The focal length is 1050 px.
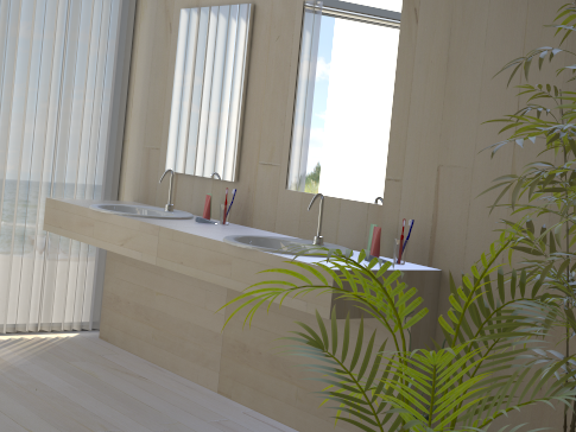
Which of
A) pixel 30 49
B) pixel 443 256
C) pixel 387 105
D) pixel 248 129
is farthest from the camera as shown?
pixel 30 49

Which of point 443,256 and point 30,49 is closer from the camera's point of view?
point 443,256

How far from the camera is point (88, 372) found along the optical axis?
16.7 ft

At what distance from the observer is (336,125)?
4.54 meters

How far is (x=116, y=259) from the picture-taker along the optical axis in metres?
5.77

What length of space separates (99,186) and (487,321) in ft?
12.3

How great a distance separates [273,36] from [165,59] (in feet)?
3.23

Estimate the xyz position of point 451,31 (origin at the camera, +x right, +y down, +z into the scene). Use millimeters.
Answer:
(626, -707, 4011)

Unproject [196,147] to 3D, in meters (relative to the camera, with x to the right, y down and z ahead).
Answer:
(-0.47, -0.35, 5.37)

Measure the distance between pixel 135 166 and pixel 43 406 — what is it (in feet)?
6.04

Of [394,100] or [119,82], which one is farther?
[119,82]

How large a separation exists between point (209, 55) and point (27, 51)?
100 cm

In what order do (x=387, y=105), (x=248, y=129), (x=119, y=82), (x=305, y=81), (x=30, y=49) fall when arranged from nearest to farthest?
(x=387, y=105), (x=305, y=81), (x=248, y=129), (x=30, y=49), (x=119, y=82)

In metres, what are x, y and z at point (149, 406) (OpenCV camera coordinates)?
(-0.60, 0.82, 4.60)

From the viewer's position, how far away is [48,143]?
567cm

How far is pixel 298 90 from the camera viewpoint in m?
4.76

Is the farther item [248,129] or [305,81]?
[248,129]

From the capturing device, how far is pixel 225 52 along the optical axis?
204 inches

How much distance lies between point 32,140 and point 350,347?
2300mm

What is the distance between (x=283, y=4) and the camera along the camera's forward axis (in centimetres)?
486

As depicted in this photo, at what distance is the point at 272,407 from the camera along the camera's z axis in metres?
4.61

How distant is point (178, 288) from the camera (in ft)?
17.2

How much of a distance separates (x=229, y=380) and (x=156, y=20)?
211 centimetres
